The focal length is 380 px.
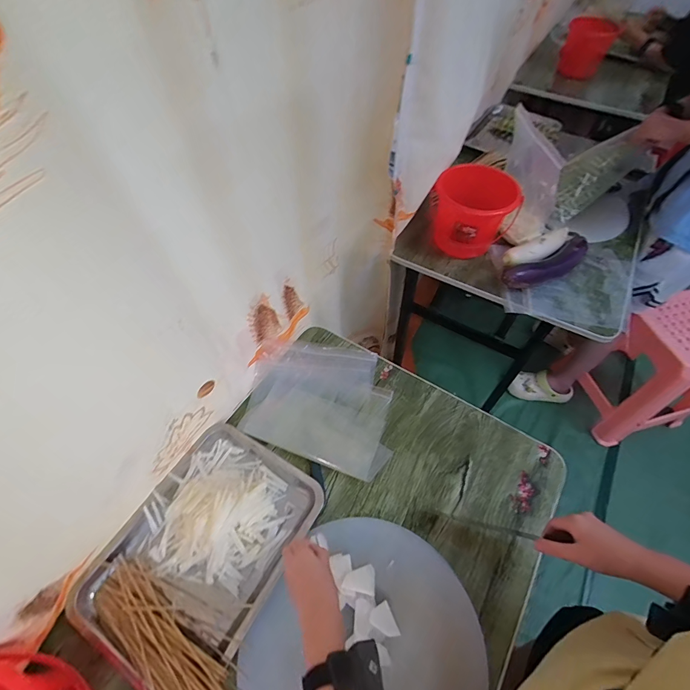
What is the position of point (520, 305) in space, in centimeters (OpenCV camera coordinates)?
(42.5, -9.5, 91.2)

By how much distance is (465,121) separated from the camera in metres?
0.83

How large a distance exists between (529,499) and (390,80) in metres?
0.78

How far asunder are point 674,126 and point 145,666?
1614 millimetres

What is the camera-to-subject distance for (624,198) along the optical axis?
115.3 centimetres

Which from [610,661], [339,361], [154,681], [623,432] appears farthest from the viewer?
[623,432]

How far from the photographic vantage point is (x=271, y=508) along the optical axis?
642mm

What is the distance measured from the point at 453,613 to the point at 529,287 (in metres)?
0.71

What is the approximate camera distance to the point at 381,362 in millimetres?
821

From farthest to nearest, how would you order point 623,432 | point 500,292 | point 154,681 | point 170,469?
point 623,432 > point 500,292 > point 170,469 > point 154,681

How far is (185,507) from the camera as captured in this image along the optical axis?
2.011 ft

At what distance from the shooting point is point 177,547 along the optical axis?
60.1cm

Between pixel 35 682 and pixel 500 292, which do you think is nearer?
pixel 35 682

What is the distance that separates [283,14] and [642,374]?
1783mm

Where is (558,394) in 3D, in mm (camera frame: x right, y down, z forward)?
(866, 200, 1523)

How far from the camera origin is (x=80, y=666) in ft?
1.82

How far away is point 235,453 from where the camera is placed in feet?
2.31

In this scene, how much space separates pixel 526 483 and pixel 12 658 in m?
0.79

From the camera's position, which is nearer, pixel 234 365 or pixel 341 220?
pixel 234 365

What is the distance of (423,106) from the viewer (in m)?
0.72

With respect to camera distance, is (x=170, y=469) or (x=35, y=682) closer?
(x=35, y=682)

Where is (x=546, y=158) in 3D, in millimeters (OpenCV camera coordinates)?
(430, -397, 801)

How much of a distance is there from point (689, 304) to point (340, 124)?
1.31 meters
